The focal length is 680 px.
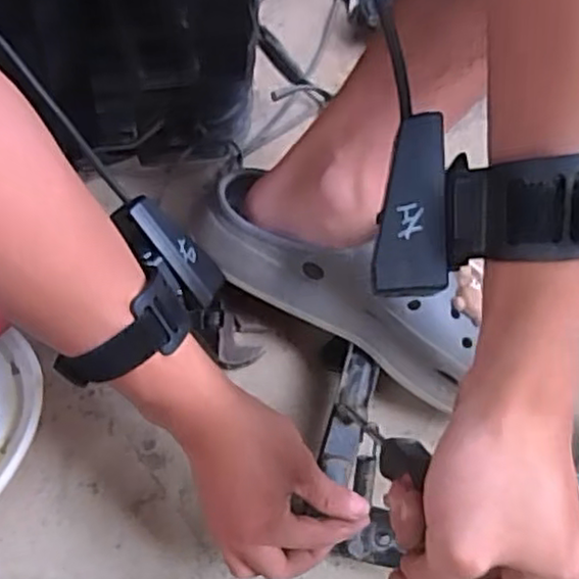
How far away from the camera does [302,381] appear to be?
534mm

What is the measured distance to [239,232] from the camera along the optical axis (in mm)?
505

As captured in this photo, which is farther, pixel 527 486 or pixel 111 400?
pixel 111 400

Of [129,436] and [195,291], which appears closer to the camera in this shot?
[195,291]

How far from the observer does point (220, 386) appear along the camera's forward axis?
1.220 ft

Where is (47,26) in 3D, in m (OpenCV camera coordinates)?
(-0.140, -0.145, 0.416)

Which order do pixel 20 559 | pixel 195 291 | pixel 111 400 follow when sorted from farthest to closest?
pixel 111 400 → pixel 20 559 → pixel 195 291

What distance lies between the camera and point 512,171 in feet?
0.900

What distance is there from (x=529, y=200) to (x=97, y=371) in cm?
21.2

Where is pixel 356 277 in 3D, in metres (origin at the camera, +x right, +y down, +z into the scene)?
(0.044, -0.004, 0.475)

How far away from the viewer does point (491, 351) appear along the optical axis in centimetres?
27.7

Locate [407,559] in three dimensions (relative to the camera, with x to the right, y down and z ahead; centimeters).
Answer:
(5.3, 12.1, 29.2)

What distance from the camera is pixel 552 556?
263 millimetres

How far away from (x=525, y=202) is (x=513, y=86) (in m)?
0.045

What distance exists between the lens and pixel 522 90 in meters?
0.276

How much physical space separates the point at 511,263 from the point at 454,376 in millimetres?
223

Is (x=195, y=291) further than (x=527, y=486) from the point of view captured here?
Yes

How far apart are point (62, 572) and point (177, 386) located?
0.208 meters

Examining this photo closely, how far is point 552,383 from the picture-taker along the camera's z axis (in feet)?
0.876

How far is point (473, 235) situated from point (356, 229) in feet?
0.585

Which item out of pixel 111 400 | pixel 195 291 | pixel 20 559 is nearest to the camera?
pixel 195 291

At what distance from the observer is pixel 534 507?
10.27 inches

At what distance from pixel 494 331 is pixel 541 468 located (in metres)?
0.057
